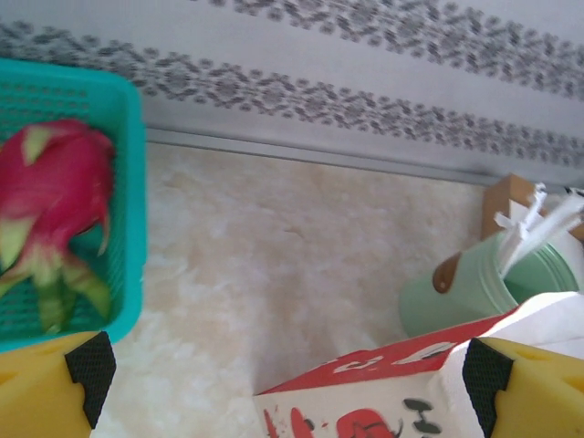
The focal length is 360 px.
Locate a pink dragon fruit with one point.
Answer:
[55,192]

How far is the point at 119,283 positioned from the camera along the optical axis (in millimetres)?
287

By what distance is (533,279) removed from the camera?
0.395 metres

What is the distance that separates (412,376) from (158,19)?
0.387 metres

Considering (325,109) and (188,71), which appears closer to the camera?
(188,71)

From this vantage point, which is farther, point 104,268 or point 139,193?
point 104,268

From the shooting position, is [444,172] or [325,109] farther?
[444,172]

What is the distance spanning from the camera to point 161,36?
376 mm

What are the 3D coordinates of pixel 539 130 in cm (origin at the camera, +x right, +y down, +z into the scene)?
(41.6, -15.1, 58.1)

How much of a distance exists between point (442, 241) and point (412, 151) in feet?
0.525

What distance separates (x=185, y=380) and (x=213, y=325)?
5.9 centimetres

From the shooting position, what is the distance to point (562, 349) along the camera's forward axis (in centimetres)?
19.8

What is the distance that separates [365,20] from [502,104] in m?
0.271

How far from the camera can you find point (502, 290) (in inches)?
12.74

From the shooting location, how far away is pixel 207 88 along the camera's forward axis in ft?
1.454

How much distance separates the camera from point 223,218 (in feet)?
1.440

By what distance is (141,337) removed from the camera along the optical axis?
0.351 metres

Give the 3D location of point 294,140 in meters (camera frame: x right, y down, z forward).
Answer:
(0.013, -0.123, 0.541)
